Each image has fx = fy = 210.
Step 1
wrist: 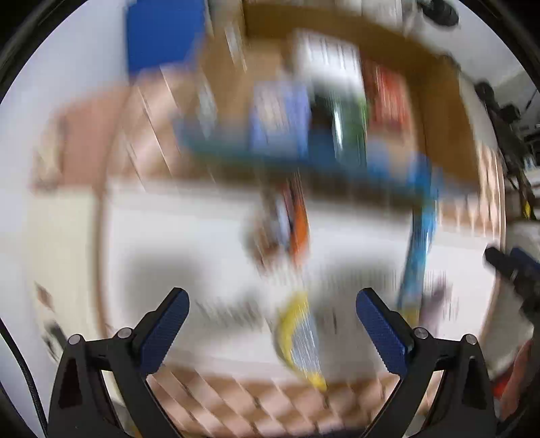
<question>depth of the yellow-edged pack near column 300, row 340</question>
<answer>239 millimeters.</answer>
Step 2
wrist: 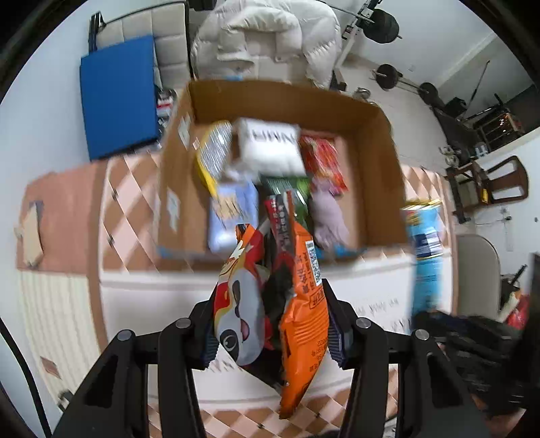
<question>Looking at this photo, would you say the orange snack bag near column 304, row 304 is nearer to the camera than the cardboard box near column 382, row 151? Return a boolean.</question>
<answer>True</answer>
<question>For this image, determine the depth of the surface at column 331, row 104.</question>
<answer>290 millimeters.</answer>
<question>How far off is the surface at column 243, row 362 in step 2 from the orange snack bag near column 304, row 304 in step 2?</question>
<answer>36 millimeters.</answer>
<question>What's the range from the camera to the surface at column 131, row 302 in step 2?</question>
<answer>261 millimeters.</answer>
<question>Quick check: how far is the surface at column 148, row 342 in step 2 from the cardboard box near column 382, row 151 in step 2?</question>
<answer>378 millimeters.</answer>
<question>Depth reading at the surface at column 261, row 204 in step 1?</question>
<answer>241 millimeters.</answer>
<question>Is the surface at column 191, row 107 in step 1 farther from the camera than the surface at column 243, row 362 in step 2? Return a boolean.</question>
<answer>True</answer>
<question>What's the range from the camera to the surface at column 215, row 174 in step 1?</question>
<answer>240 millimeters.</answer>
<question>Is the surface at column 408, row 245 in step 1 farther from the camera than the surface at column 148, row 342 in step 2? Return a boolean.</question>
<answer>True</answer>
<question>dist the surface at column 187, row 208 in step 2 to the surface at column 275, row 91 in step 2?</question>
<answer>224 millimeters.</answer>
